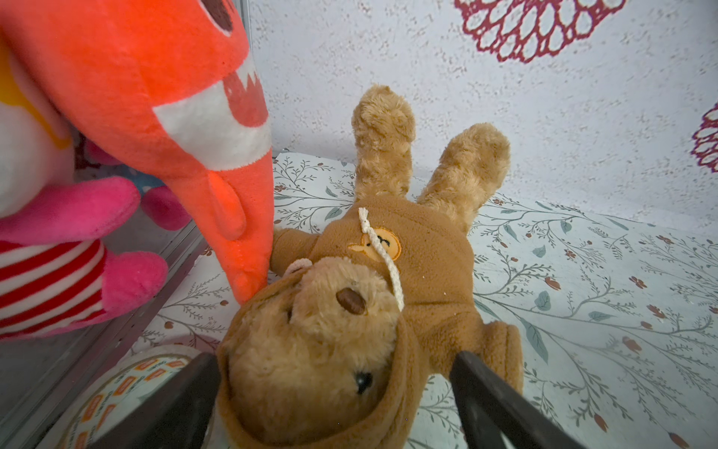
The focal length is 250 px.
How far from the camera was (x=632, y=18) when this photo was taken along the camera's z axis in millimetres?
292

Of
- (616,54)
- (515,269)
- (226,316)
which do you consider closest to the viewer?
(226,316)

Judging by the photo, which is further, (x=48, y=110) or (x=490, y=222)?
(x=490, y=222)

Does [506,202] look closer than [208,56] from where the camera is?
No

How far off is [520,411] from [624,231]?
0.45m

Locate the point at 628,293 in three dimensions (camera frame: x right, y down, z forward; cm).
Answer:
(31.3, 7.3, 27.3)

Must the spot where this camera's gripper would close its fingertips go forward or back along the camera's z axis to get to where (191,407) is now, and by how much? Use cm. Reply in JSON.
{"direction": "back", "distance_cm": 2.0}

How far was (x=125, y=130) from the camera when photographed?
100 millimetres

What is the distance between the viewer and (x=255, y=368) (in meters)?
0.11

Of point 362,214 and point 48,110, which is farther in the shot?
point 362,214

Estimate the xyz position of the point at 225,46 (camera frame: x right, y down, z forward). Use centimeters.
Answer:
(-5.1, -7.3, 11.1)

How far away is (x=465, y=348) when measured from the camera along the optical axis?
131 mm

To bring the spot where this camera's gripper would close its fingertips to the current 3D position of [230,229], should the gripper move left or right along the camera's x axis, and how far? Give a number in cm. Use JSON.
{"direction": "left", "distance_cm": 6.7}

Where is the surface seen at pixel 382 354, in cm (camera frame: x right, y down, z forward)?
(1.8, 5.6, 11.4)

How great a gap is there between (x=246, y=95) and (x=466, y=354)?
146 mm

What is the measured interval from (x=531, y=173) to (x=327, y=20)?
382mm

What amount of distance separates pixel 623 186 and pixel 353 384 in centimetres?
53.7

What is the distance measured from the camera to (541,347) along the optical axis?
0.22m

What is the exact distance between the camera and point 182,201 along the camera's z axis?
0.14 m

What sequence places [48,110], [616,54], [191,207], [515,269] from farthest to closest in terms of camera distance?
[616,54] → [515,269] → [191,207] → [48,110]

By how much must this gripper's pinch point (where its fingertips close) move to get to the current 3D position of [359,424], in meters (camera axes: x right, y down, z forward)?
(0.007, 0.025, 0.004)

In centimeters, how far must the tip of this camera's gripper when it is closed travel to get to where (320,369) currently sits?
1.6

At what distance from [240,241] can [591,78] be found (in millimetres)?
467

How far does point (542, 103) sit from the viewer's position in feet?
1.16

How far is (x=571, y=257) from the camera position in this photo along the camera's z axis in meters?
0.31

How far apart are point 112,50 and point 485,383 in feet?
0.53

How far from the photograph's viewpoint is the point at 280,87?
40.7cm
